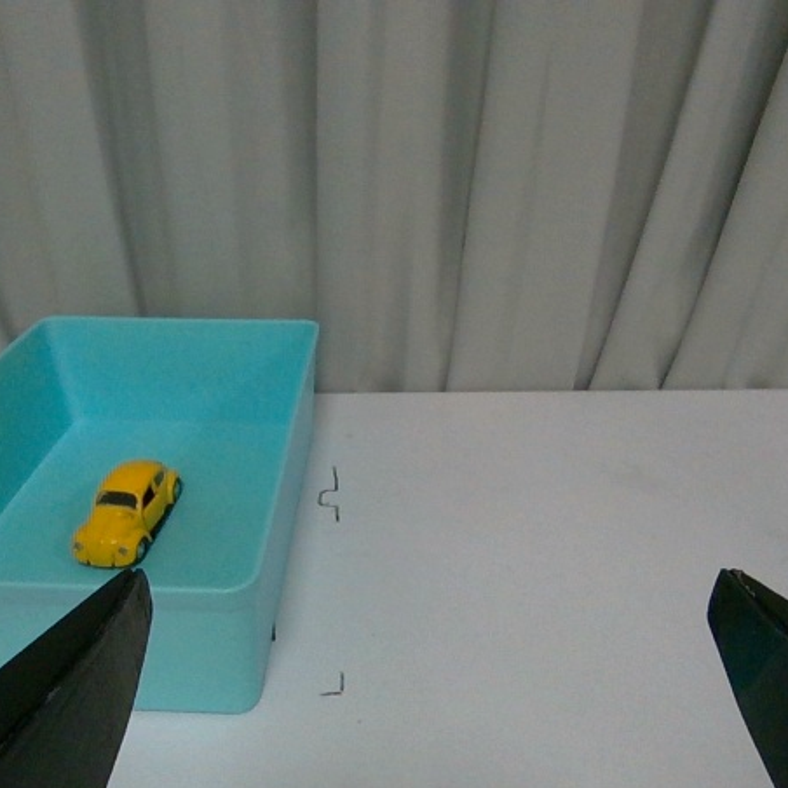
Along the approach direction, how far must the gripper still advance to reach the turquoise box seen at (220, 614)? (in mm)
about 158mm
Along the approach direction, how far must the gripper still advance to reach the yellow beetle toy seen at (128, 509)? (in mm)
about 282mm
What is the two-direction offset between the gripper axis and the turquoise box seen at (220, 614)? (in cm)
7.2cm to the left and 16.6cm down
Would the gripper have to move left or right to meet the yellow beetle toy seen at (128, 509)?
left
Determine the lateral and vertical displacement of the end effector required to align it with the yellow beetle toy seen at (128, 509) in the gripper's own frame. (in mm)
154mm to the left and 198mm down
